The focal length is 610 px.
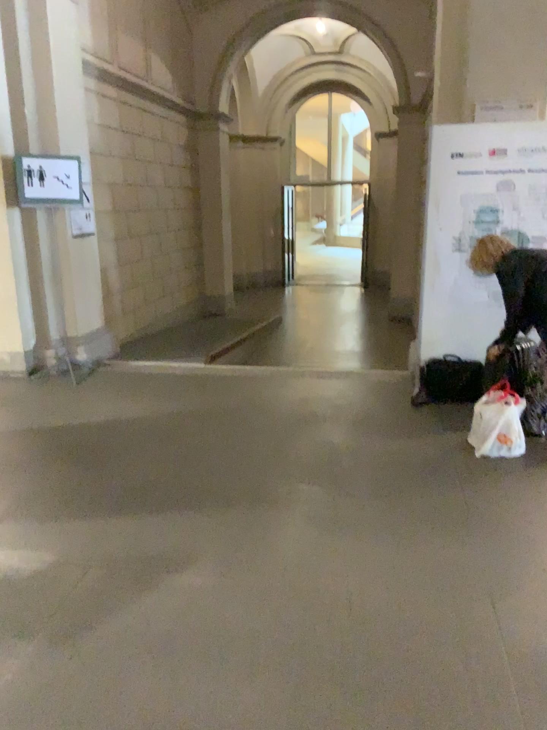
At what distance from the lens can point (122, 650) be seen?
6.77 ft

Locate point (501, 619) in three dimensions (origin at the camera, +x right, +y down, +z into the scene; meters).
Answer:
(0.82, 0.92, 2.19)

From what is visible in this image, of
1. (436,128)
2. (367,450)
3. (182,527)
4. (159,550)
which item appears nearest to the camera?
(159,550)

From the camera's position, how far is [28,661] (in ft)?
6.64

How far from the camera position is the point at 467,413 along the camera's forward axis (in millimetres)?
4258

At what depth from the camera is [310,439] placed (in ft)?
12.7

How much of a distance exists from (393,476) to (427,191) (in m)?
2.10

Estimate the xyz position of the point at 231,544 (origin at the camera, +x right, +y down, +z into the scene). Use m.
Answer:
(-0.19, 0.80, 2.69)

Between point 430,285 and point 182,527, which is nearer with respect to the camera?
point 182,527

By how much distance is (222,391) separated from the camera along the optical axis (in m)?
4.82

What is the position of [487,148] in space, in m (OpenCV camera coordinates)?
(1.45, -1.46, 4.15)

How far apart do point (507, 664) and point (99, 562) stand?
161 centimetres

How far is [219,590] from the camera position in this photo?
2377 mm

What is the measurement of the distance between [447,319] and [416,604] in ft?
8.75

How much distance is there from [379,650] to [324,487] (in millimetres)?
1213

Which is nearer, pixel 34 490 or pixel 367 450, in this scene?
pixel 34 490

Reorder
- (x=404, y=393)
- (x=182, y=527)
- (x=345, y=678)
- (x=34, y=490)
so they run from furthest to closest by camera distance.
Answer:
(x=404, y=393), (x=34, y=490), (x=182, y=527), (x=345, y=678)

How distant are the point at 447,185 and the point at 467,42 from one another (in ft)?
3.21

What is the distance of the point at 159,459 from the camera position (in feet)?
11.8

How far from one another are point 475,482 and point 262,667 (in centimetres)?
171

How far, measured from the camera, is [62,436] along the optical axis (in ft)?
12.9

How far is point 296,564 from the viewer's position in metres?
2.54

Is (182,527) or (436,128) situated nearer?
(182,527)
